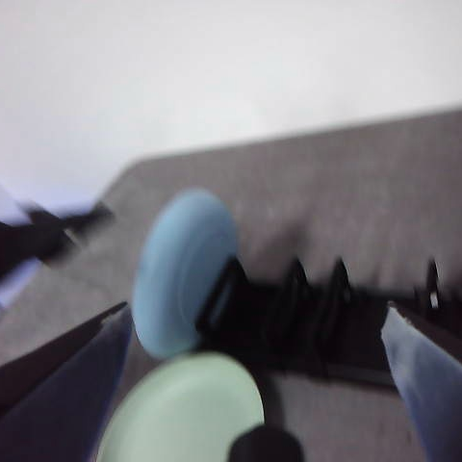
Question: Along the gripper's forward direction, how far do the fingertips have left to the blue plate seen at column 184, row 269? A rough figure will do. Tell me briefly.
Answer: Roughly 29 cm.

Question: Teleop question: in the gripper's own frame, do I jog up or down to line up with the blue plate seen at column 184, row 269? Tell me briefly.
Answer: The gripper should go down.

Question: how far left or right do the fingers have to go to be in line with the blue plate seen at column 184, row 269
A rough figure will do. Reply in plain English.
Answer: For the blue plate seen at column 184, row 269: 8 cm to the left.

